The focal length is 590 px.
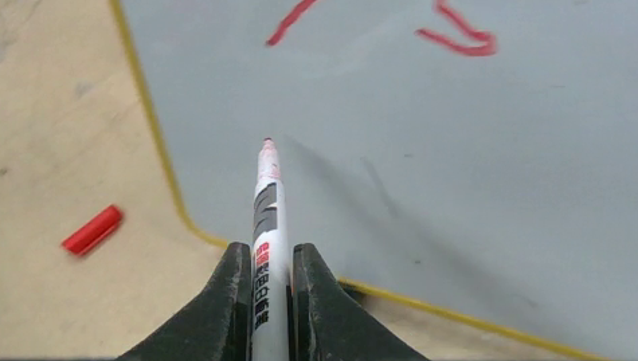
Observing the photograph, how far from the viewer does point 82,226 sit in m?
0.376

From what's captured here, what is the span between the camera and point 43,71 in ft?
1.492

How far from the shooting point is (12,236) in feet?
1.264

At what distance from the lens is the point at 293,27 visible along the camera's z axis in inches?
8.19

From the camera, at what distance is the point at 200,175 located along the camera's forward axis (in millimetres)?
284

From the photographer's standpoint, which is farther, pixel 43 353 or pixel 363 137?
pixel 43 353

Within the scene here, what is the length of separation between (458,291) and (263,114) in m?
0.121

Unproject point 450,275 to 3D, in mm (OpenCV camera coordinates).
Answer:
(59, 43, 267)

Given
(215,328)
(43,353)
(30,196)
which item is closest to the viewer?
(215,328)

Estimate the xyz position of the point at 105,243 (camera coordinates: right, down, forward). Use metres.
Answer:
(-0.137, 0.040, 0.365)

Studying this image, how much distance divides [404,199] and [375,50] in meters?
0.069

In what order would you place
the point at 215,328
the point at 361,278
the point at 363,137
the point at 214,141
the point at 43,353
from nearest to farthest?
the point at 215,328, the point at 363,137, the point at 214,141, the point at 361,278, the point at 43,353

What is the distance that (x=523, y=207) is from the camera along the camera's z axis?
22.5cm

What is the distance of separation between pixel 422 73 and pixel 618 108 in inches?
2.41

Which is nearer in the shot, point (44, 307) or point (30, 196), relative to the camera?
point (44, 307)

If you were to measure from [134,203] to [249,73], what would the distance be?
182mm

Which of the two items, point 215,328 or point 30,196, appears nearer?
point 215,328

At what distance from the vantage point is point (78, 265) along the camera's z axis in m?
0.362

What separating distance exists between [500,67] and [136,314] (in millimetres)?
250

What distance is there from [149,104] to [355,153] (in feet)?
0.316

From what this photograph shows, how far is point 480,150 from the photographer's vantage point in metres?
0.215

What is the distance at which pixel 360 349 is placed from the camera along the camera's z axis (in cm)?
8.7

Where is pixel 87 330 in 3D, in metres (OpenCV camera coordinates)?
(-0.139, 0.090, 0.340)
